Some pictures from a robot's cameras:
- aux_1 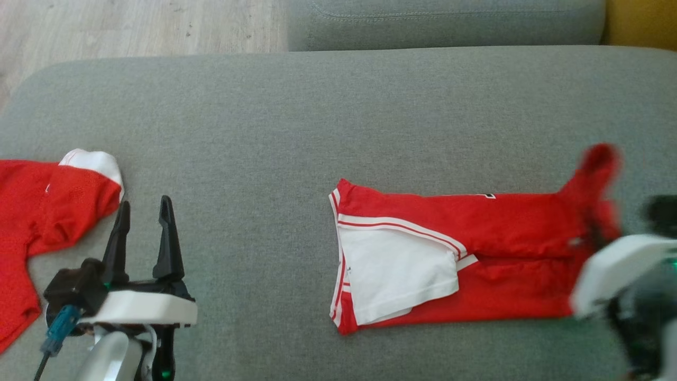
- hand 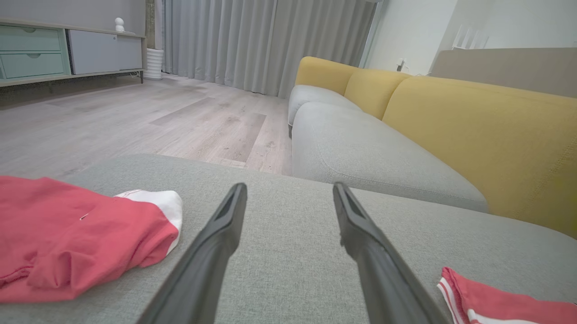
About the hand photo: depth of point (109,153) About 1.03 meters
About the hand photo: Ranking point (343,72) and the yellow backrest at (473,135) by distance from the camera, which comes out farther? Point (343,72)
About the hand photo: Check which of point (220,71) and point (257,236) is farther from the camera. Point (220,71)
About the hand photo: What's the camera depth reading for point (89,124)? About 1.27 meters
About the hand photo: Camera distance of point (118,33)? About 1.92 meters
